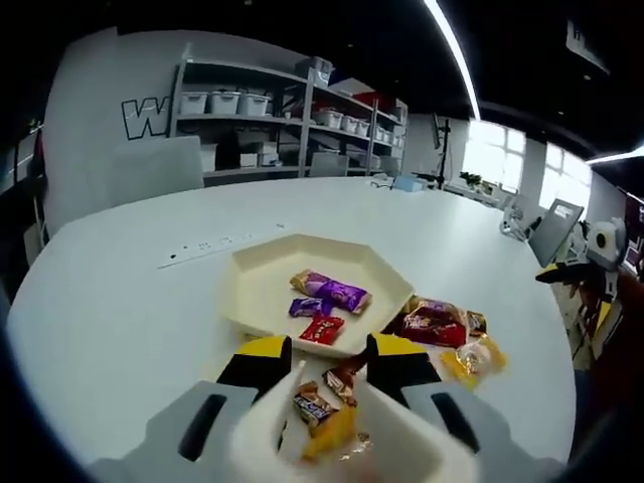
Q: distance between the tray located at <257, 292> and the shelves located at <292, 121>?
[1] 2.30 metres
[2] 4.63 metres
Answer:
1
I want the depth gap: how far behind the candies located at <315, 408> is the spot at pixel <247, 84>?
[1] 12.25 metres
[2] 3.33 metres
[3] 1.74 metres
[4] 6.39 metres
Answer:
3
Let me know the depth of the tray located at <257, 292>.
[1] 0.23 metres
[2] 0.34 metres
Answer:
1
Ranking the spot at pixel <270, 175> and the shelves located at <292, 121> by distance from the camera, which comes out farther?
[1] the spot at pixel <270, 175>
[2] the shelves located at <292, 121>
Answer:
1
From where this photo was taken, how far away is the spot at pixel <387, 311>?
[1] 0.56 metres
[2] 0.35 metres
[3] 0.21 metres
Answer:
3
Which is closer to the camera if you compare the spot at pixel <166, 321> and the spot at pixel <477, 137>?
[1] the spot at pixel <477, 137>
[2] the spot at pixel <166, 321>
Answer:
2
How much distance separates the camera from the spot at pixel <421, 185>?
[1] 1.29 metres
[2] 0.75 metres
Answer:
1
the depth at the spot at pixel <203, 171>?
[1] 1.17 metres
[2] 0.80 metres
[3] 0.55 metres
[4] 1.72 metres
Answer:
4
